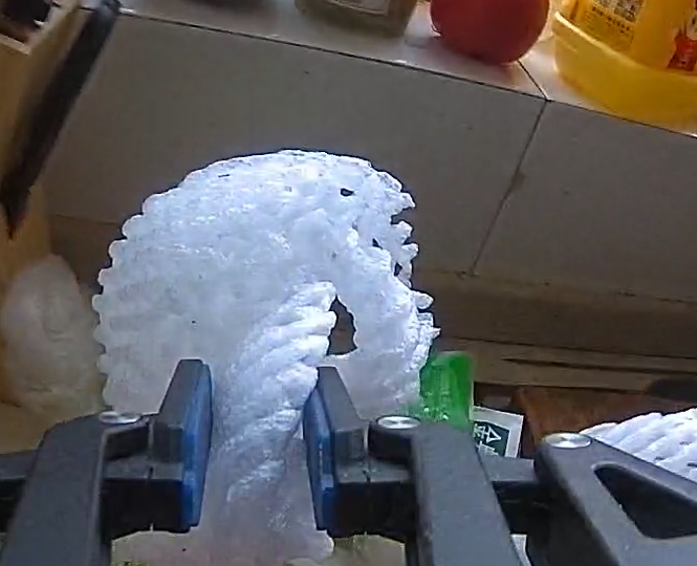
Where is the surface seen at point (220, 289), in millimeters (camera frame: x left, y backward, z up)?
(26, -157, -1)

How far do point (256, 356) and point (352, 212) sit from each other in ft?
0.156

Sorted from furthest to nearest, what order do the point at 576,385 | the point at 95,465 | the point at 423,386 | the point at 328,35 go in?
the point at 576,385
the point at 328,35
the point at 423,386
the point at 95,465

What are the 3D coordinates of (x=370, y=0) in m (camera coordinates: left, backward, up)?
(-0.014, -0.394, 0.147)

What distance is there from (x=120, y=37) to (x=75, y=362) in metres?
0.160

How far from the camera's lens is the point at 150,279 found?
16.2 cm

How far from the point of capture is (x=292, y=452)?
13.6 cm

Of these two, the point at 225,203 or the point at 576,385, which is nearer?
the point at 225,203

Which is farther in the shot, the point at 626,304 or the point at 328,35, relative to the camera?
the point at 626,304

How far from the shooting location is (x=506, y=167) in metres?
0.440

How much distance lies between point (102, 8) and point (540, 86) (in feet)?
0.824

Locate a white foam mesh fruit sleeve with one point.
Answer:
(266, 312)

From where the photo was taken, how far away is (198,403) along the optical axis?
0.122m

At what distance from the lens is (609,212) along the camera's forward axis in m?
0.471

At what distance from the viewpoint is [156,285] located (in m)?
0.161

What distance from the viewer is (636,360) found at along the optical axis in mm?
529

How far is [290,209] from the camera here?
0.170 meters

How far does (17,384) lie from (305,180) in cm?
20.1
